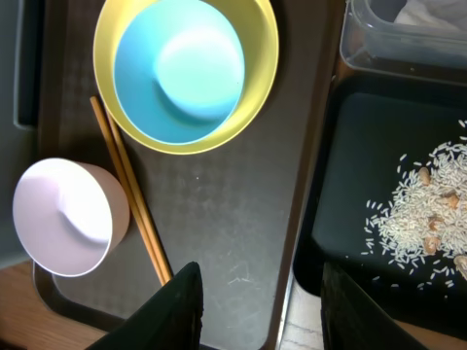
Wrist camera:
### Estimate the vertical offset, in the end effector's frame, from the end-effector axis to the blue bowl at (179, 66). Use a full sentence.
In gripper coordinates, the vertical correction needed to align with the blue bowl at (179, 66) is 4 cm up.

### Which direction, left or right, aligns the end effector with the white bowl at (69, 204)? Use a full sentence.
In the photo, the white bowl at (69, 204) is found to the left of the gripper.

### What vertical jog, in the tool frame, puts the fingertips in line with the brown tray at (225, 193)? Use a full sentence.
In the gripper frame, the vertical correction needed to align with the brown tray at (225, 193) is 8 cm down.

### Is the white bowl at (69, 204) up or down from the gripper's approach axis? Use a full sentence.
In the end effector's frame, the vertical direction toward the white bowl at (69, 204) is down.

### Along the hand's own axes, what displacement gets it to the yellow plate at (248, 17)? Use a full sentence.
The hand-frame displacement from the fingertips to the yellow plate at (248, 17) is 1 cm left, 8 cm up and 25 cm forward.

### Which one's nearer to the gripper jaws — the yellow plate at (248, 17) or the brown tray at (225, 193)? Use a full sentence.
Of the yellow plate at (248, 17) and the brown tray at (225, 193), the fingers are closer to the brown tray.

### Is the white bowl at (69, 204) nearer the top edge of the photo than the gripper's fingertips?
Yes.

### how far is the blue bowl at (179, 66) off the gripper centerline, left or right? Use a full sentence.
The off-center distance of the blue bowl at (179, 66) from the gripper centerline is 8 cm left.

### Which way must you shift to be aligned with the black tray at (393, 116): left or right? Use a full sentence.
From the hand's current position, the black tray at (393, 116) is to the right.

